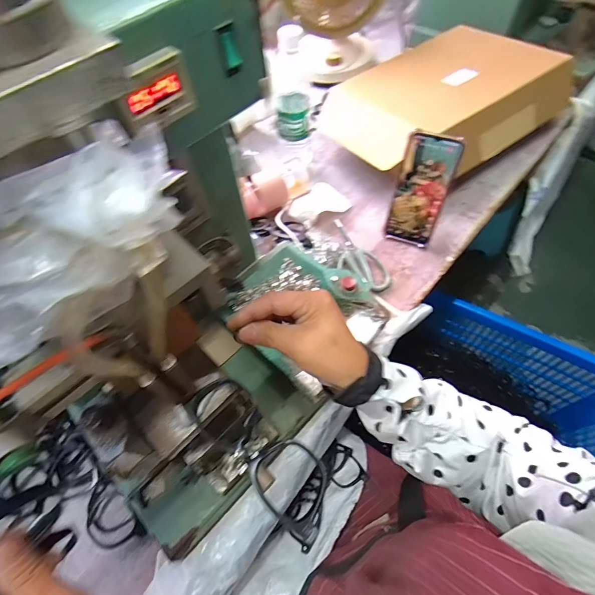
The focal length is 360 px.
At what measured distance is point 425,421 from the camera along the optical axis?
0.985ft

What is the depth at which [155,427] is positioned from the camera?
0.285m

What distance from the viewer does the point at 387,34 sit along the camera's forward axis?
98.0 cm

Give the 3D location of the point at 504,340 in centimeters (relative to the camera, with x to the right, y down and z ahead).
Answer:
(53.8, 11.1, 92.3)

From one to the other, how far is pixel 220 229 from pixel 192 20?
21.3 centimetres

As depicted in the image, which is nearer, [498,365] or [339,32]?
[339,32]

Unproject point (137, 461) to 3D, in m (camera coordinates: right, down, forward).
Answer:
(-0.121, 0.124, 0.269)

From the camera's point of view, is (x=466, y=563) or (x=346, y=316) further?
(x=346, y=316)

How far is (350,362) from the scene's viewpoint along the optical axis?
27.5 centimetres

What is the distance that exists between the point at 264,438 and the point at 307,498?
215mm

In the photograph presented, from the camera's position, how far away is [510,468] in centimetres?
29.4

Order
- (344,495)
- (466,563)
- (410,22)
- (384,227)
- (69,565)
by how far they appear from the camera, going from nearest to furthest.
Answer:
(466,563) < (69,565) < (344,495) < (384,227) < (410,22)

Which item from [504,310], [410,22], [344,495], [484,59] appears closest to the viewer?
[344,495]

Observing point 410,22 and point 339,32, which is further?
point 410,22

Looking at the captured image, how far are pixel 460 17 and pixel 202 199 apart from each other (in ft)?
3.143

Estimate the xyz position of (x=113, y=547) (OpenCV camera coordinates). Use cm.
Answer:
(-20.4, 27.7, 39.3)

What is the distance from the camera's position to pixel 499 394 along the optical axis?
1.025 meters

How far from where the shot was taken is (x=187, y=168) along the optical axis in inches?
12.73

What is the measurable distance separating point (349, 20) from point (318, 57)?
0.313ft

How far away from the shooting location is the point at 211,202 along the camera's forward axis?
37.0 cm

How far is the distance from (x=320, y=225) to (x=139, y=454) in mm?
453

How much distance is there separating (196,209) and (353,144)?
515 millimetres

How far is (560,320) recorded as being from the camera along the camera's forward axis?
1.401m
